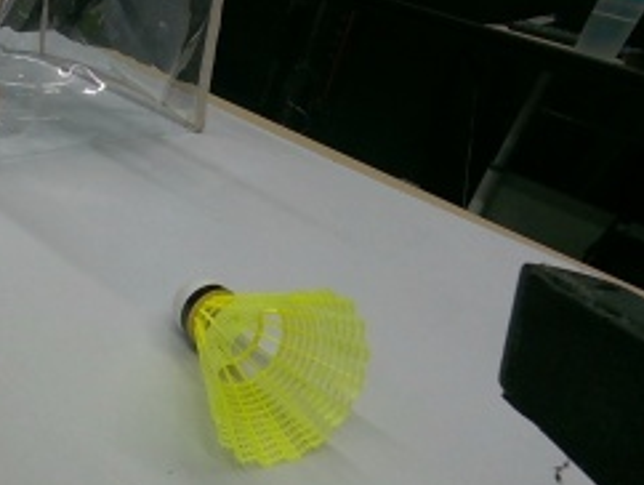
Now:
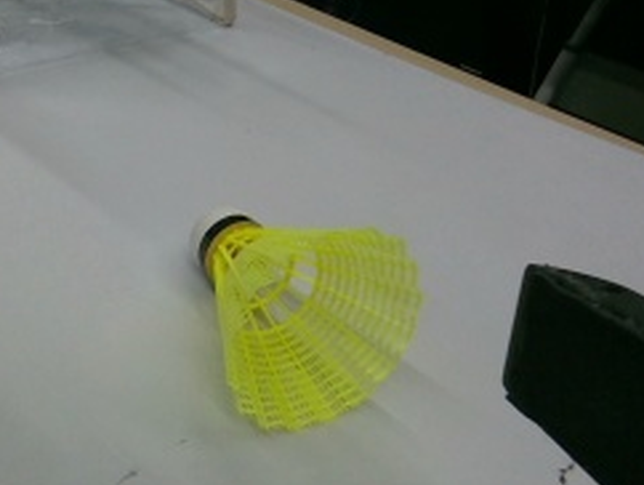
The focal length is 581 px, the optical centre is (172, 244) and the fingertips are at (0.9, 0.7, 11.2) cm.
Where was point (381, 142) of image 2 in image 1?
[335, 235]
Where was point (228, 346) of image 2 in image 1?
[210, 389]
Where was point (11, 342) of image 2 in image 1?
[14, 385]
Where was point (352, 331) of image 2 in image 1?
[312, 384]
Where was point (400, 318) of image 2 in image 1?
[352, 371]
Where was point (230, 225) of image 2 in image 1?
[208, 292]
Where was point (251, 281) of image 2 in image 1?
[231, 330]
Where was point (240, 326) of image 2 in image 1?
[219, 377]
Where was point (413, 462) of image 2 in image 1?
out of view
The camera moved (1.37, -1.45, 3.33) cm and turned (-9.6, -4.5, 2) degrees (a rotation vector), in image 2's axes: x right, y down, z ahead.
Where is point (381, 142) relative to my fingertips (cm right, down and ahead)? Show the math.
In image 1: (335, 235)
Lens distortion: small
With the camera's turn undone = (335, 235) rotated by (9.6, 4.5, -2) degrees = (387, 128)
Parallax in y = 128 - 142 = -14 px
Pixels from centre = 128 - 244 = -116 px
Depth = (focal length * move down - pixels from centre * move ahead) / parallax = (581 * (-1.45) - (-116) * 3.33) / (-14) = (-842.45 - (-386.28)) / (-14) = -456.17 / (-14) = 32.6 cm
Right of the camera = (x - centre x) * depth / focal length = (381 - 172) * 32.6 / 581 = 11.7 cm
Down from the camera = (y - centre y) * depth / focal length = (142 - 244) * 32.6 / 581 = -5.7 cm
From the fingertips = (right, down, depth) - fingertips = (11.7, -5.7, 32.6) - (0.9, 0.7, 11.2) = (10.8, -6.4, 21.4) cm
Between the fingers? no
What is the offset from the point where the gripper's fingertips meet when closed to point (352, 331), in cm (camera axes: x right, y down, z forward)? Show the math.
In image 1: (312, 384)
Lens distortion: small
With the camera's turn undone = (312, 384) rotated by (9.6, 4.5, -2) degrees = (360, 280)
Parallax in y = 280 - 331 = -51 px
Pixels from centre = 280 - 244 = 36 px
Depth = (focal length * move down - pixels from centre * move ahead) / parallax = (581 * (-1.45) - 36 * 3.33) / (-51) = (-842.45 - 119.88) / (-51) = -962.33 / (-51) = 18.9 cm
Right of the camera = (x - centre x) * depth / focal length = (352 - 172) * 18.9 / 581 = 5.9 cm
Down from the camera = (y - centre y) * depth / focal length = (331 - 244) * 18.9 / 581 = 2.8 cm
From the fingertips = (right, down, depth) - fingertips = (5.9, 2.8, 18.9) - (0.9, 0.7, 11.2) = (5.0, 2.1, 7.7) cm
Between the fingers? no
